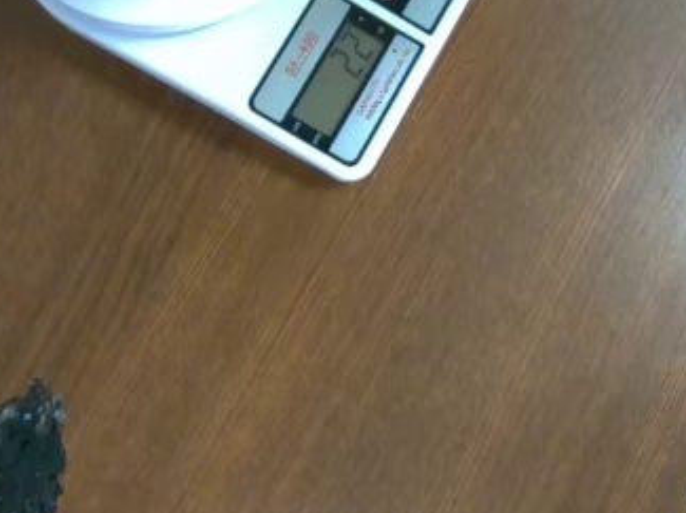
1. What three-part shift, in the hand's frame, reaches the scale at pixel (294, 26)?
(A) left by 4.4 centimetres, up by 0.6 centimetres, forward by 24.3 centimetres (B) right by 4.4 centimetres, up by 0.6 centimetres, forward by 24.3 centimetres
(A) left by 4.4 centimetres, up by 0.6 centimetres, forward by 24.3 centimetres
